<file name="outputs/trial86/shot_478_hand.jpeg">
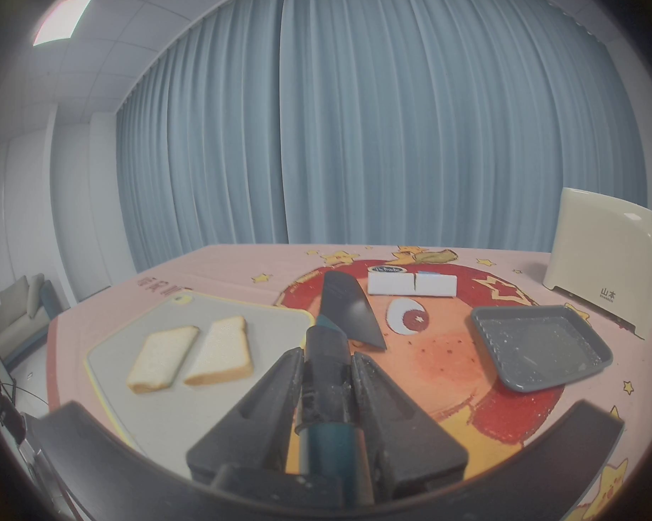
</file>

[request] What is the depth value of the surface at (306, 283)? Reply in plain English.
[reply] Somewhere near 28.8 centimetres.
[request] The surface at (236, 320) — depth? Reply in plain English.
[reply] The camera is 17.9 centimetres from the surface at (236, 320).
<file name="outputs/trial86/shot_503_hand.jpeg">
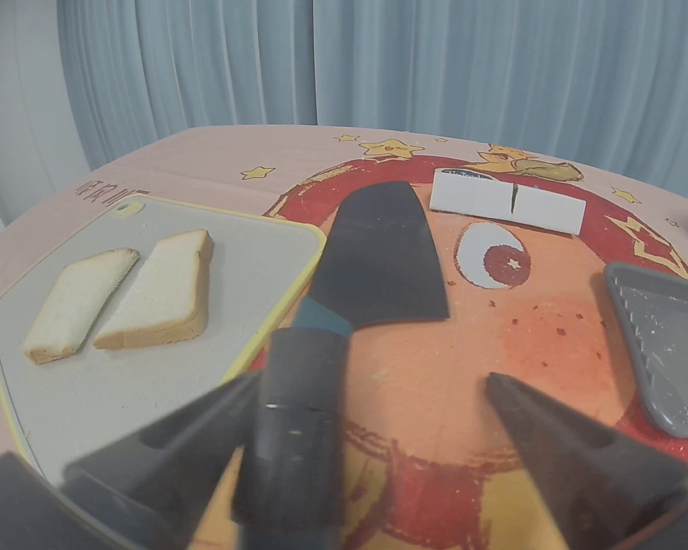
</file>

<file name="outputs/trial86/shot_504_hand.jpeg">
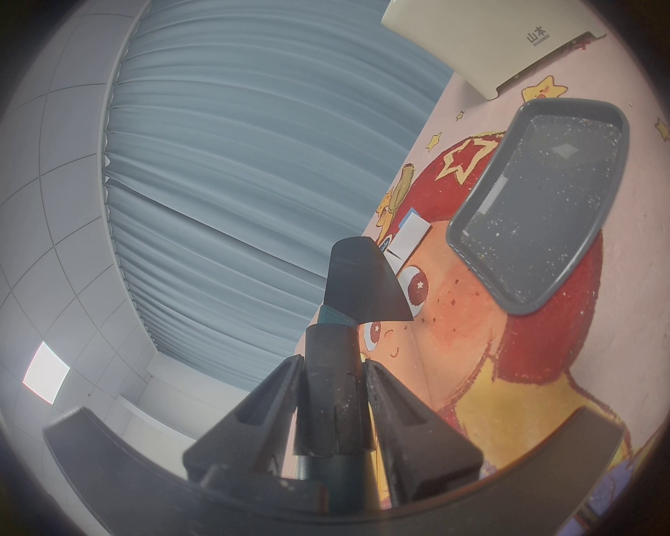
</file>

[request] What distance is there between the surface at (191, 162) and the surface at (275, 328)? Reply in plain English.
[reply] It's about 140.9 centimetres.
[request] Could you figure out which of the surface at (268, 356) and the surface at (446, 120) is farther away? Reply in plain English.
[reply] The surface at (268, 356), by depth.
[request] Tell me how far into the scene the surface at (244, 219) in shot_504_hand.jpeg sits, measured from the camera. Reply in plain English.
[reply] I'd say 100.4 centimetres.
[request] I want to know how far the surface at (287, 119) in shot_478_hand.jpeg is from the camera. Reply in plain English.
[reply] About 83.7 centimetres.
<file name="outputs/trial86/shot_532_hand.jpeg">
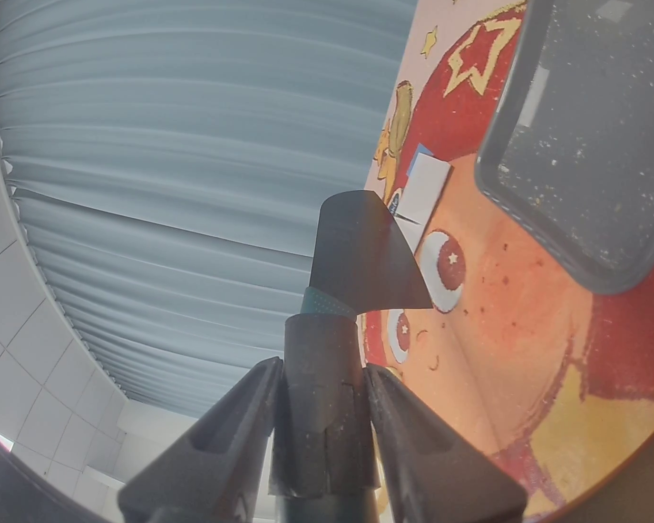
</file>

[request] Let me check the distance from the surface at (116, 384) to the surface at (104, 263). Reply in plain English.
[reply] ~244.8 centimetres
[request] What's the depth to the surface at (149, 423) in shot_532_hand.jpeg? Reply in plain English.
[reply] Approximately 256.5 centimetres.
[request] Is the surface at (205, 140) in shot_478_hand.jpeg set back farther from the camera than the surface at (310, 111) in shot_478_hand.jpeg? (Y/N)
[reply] Y
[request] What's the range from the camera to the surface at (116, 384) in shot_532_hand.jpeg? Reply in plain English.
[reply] That's 243.0 centimetres.
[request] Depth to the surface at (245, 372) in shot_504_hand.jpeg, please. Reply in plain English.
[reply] Estimated at 213.8 centimetres.
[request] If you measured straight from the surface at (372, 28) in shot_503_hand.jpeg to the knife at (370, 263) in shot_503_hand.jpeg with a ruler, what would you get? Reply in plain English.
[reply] It comes to 90.2 centimetres.
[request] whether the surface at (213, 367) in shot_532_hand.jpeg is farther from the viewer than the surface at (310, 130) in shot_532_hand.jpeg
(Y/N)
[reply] Y
